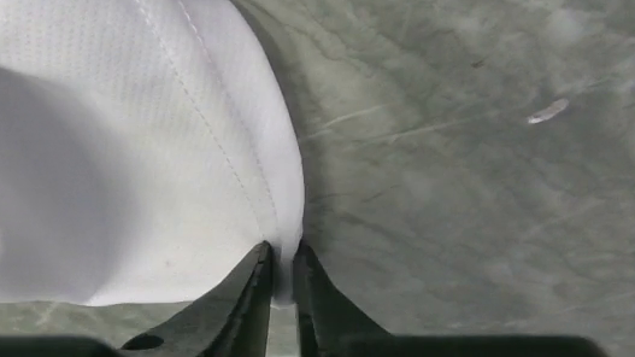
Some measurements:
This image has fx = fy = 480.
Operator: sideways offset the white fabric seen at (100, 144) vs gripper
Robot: 44 millimeters left.
